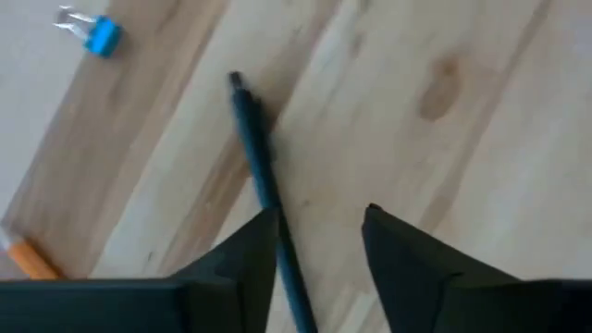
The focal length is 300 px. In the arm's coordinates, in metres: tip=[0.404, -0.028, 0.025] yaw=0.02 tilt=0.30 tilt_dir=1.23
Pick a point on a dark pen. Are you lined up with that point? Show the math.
Dark pen: pixel (264, 180)
Going straight down, the gripper lands at: (312, 204)
Error right in the picture ≈ -0.023 m
Error up in the picture ≈ 0.011 m
Picture right, in the arm's axes = (cos(yaw), sin(yaw)) = (cos(0.02), sin(0.02)) = (1.000, 0.020)
Picture up, in the arm's axes = (-sin(yaw), cos(yaw)) = (-0.020, 1.000)
Move = error right · picture right + error up · picture up = -0.023 · (1.000, 0.020) + 0.011 · (-0.020, 1.000) = (-0.023, 0.011) m
Goal = tip + move = (0.404, -0.028) + (-0.023, 0.011) = (0.381, -0.017) m
Length of the move = √((-0.023)² + 0.011²) = 0.025 m
Lined up (within 0.02 m)? 0.025 ≥ 0.02, so no
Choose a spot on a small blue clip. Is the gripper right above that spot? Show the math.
Small blue clip: pixel (100, 34)
Going straight down, the gripper lands at: (312, 204)
Error right in the picture ≈ -0.089 m
Error up in the picture ≈ 0.073 m
Picture right, in the arm's axes = (cos(yaw), sin(yaw)) = (cos(0.02), sin(0.02)) = (1.000, 0.020)
Picture up, in the arm's axes = (-sin(yaw), cos(yaw)) = (-0.020, 1.000)
Move = error right · picture right + error up · picture up = -0.089 · (1.000, 0.020) + 0.073 · (-0.020, 1.000) = (-0.090, 0.071) m
Goal = tip + move = (0.404, -0.028) + (-0.090, 0.071) = (0.314, 0.043) m
Length of the move = √((-0.090)² + 0.071²) = 0.115 m
Lined up (within 0.02 m)? 0.115 ≥ 0.02, so no
